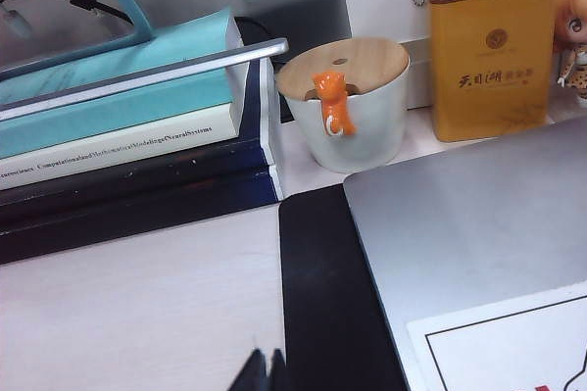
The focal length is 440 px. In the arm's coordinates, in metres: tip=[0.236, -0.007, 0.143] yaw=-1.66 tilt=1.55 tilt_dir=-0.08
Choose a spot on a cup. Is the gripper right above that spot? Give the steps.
Cup: pixel (346, 110)
Going straight down, the gripper lands: below the picture
Error right in the picture ≈ 0.017 m
Error up in the picture ≈ 0.228 m
Picture right, in the arm's axes = (cos(yaw), sin(yaw)) = (cos(-1.66), sin(-1.66)) = (-0.089, -0.996)
Picture up, in the arm's axes = (-sin(yaw), cos(yaw)) = (0.996, -0.089)
Move = error right * picture right + error up * picture up = 0.017 * (-0.089, -0.996) + 0.228 * (0.996, -0.089) = (0.226, -0.037) m
Target = tip + move = (0.236, -0.007) + (0.226, -0.037) = (0.462, -0.044) m
Length of the move = sqrt(0.226^2 + (-0.037)^2) = 0.229 m
Lined up (within 0.02 m)? 0.229 >= 0.02, so no
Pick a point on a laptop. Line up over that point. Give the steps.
Laptop: pixel (483, 221)
Going straight down, the gripper lands: below the picture
Error right in the picture ≈ 0.085 m
Error up in the picture ≈ 0.149 m
Picture right, in the arm's axes = (cos(yaw), sin(yaw)) = (cos(-1.66), sin(-1.66)) = (-0.089, -0.996)
Picture up, in the arm's axes = (-sin(yaw), cos(yaw)) = (0.996, -0.089)
Move = error right * picture right + error up * picture up = 0.085 * (-0.089, -0.996) + 0.149 * (0.996, -0.089) = (0.141, -0.098) m
Target = tip + move = (0.236, -0.007) + (0.141, -0.098) = (0.377, -0.105) m
Length of the move = sqrt(0.141^2 + (-0.098)^2) = 0.172 m
Lined up already (within 0.02 m)? 0.172 >= 0.02, so no
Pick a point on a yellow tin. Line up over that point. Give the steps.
Yellow tin: pixel (490, 40)
Going straight down, the gripper lands: below the picture
Error right in the picture ≈ 0.125 m
Error up in the picture ≈ 0.265 m
Picture right, in the arm's axes = (cos(yaw), sin(yaw)) = (cos(-1.66), sin(-1.66)) = (-0.089, -0.996)
Picture up, in the arm's axes = (-sin(yaw), cos(yaw)) = (0.996, -0.089)
Move = error right * picture right + error up * picture up = 0.125 * (-0.089, -0.996) + 0.265 * (0.996, -0.089) = (0.253, -0.148) m
Target = tip + move = (0.236, -0.007) + (0.253, -0.148) = (0.489, -0.155) m
Length of the move = sqrt(0.253^2 + (-0.148)^2) = 0.293 m
Lined up already (within 0.02 m)? 0.293 >= 0.02, so no
